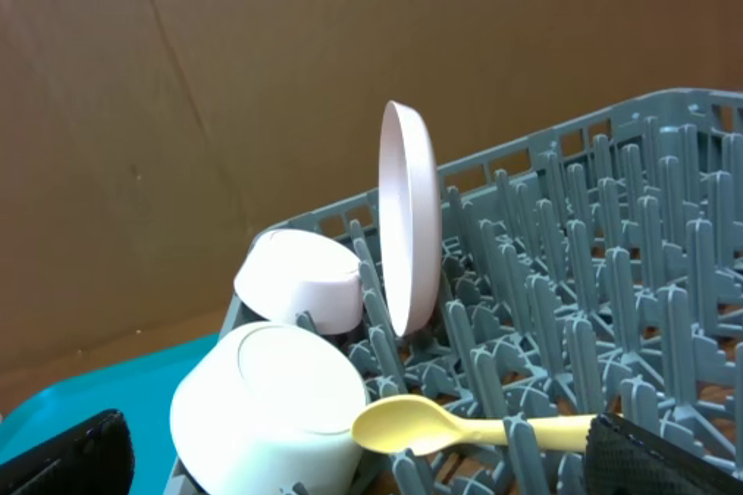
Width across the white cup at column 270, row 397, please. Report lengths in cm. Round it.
~11 centimetres
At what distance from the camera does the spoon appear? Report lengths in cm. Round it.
~25 centimetres
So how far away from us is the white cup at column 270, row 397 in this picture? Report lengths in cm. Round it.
~25 centimetres
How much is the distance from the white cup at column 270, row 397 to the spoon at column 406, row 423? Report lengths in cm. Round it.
~7 centimetres
